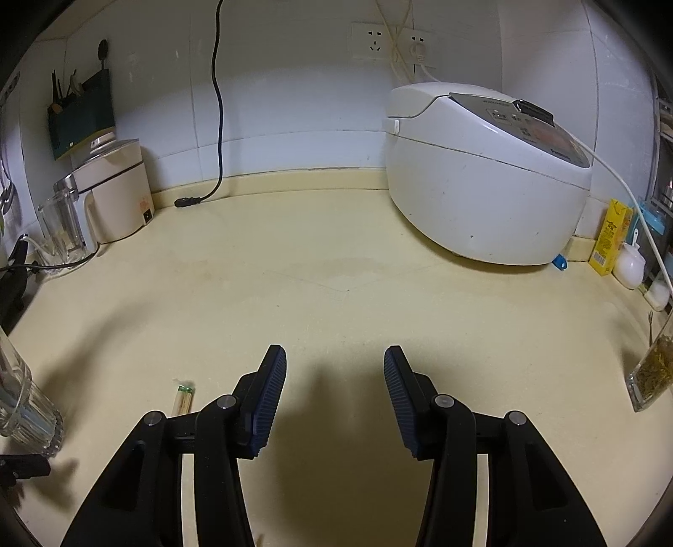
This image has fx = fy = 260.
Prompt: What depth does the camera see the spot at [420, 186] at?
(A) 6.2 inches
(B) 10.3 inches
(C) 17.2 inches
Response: B

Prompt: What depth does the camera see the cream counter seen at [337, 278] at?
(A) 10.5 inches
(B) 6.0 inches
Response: A

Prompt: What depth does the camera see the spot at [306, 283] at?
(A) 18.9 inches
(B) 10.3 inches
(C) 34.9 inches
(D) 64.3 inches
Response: B

